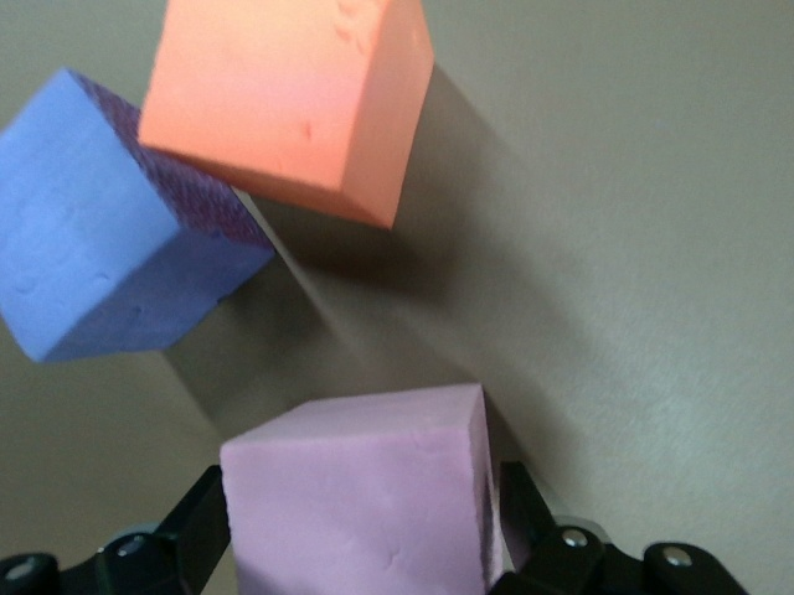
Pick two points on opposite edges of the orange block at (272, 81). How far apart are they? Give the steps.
Actual size ≈ 7.7 cm
Edge pixels: (158, 53), (417, 117)
Size in the image = sqrt((417 - 158)^2 + (117 - 53)^2) = 267 px
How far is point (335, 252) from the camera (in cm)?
17.5
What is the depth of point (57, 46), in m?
0.200
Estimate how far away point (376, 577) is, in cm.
11.0
